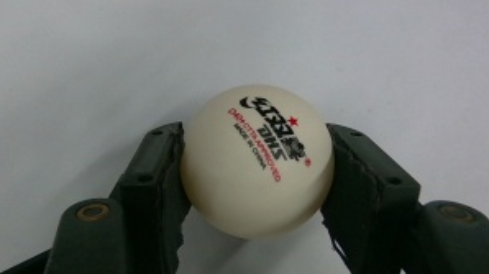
How far away from the viewer does the white ball at <256, 159> sit? Answer: The camera is 6.9 cm from the white ball at <256, 159>.
Check whether the width of the white ball at <256, 159> is under 1 cm. True or false? Answer: False
